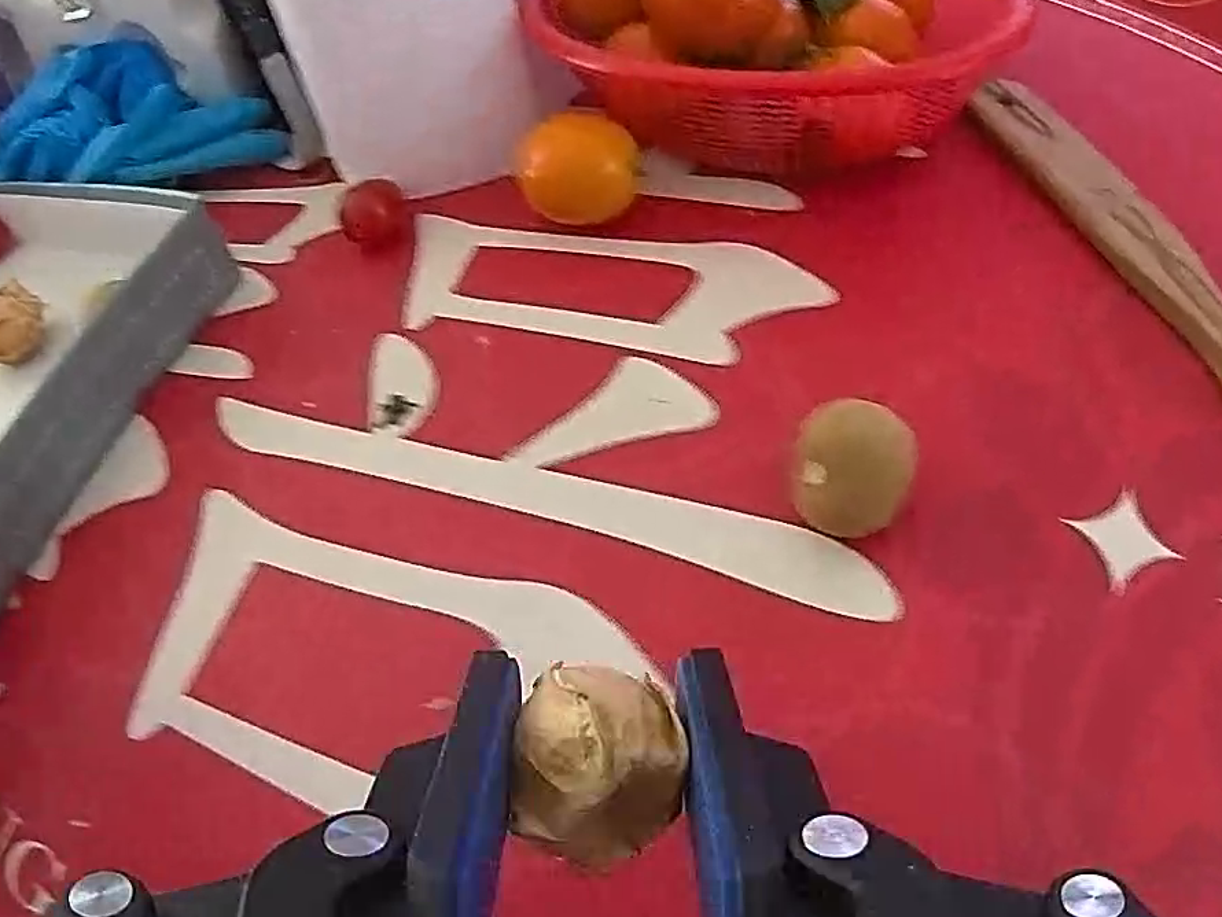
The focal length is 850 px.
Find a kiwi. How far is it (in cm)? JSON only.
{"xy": [854, 466], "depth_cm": 16.3}
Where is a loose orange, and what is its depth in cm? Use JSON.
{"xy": [574, 165], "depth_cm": 23.0}
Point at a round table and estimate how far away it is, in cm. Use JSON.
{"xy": [1068, 287], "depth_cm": 21.0}
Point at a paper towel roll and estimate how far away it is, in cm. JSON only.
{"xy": [398, 26], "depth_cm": 22.6}
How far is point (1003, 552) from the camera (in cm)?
16.8
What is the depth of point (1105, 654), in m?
0.150
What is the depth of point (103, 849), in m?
0.154
